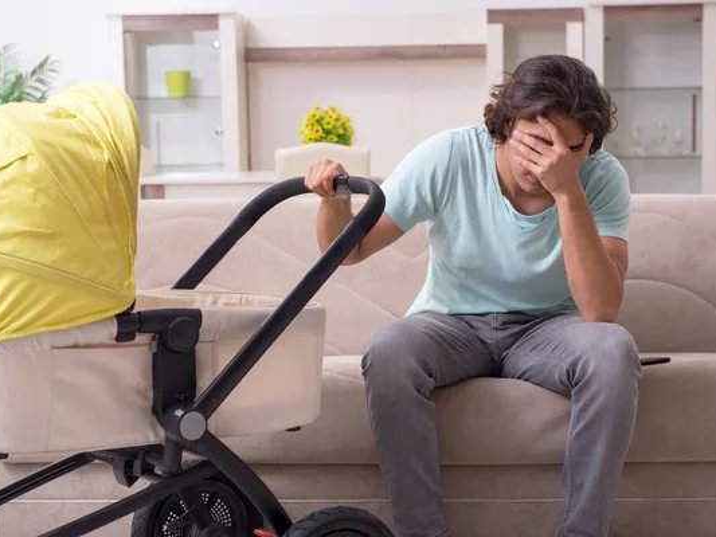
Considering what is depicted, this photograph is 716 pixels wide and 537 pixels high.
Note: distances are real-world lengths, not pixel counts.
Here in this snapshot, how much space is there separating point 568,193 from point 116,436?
30.8 inches

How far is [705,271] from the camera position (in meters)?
2.31

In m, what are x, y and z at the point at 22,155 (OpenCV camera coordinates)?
(-0.39, -0.13, 1.24)

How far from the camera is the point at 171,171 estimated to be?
6035 millimetres

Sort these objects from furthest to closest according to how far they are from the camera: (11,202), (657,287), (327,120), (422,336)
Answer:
(327,120) → (657,287) → (422,336) → (11,202)

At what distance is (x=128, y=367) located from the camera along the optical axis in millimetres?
1315

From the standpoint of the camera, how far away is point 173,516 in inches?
68.3

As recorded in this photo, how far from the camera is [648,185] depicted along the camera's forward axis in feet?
19.0

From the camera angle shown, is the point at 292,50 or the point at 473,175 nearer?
the point at 473,175

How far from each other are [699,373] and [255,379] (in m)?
0.85

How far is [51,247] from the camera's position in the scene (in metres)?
1.23

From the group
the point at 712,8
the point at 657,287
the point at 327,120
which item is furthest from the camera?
the point at 712,8

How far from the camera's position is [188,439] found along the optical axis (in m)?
1.30

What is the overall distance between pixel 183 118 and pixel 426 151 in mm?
4291

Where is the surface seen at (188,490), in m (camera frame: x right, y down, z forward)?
(-0.26, 0.34, 1.62)

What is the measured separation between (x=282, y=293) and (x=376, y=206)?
0.90m

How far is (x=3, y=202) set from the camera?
1222 millimetres

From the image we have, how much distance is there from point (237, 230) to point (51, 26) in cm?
488

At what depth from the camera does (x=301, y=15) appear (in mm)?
6053

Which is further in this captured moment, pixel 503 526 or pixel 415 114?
pixel 415 114

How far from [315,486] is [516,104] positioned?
752 millimetres

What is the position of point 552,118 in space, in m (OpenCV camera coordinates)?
(0.31, -0.24, 1.67)

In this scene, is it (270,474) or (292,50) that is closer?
(270,474)
